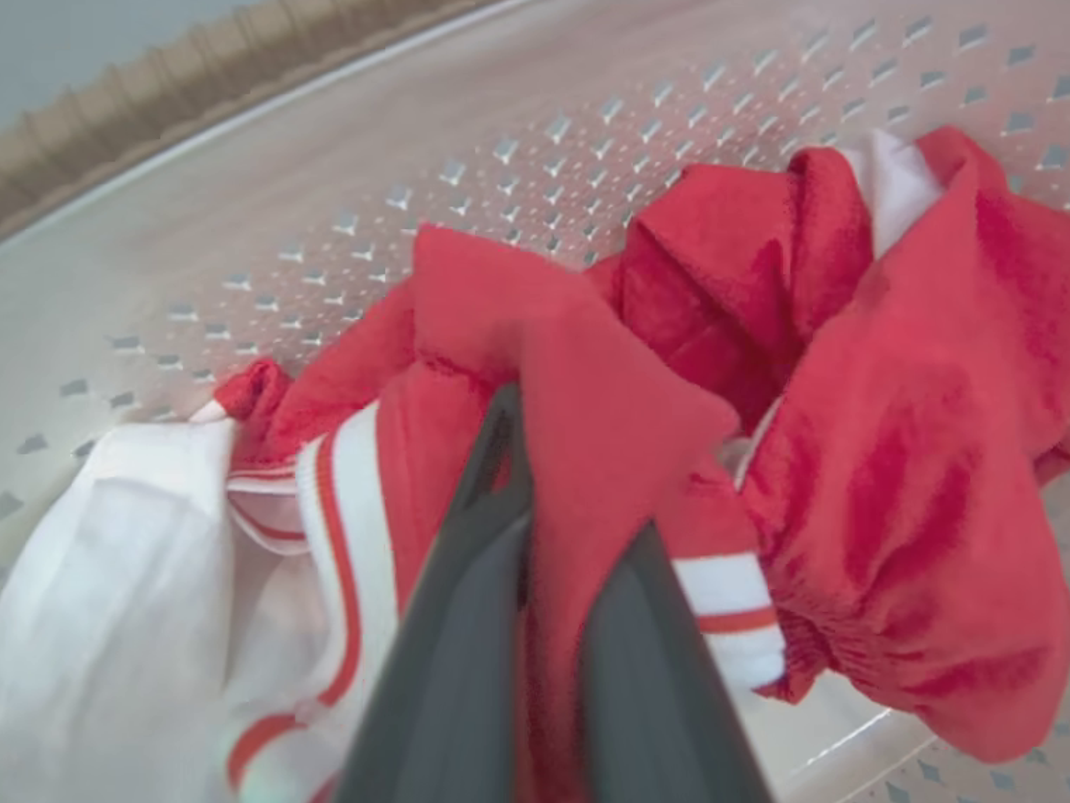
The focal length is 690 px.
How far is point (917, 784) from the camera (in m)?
0.20
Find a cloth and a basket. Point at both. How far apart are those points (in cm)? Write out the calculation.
Cloth: at (893, 335), depth ≈ 13.0 cm
Basket: at (668, 18), depth ≈ 12.9 cm
Gap in the image plane ≈ 7.4 cm
Depth gap = 13.0 − 12.9 = 0.1 cm
Straight-line distance = √(gap in the image plane² + depth gap²) = √(7.4² + 0.1²) = 7.4 cm
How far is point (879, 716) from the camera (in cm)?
21.7
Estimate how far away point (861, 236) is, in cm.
16.3
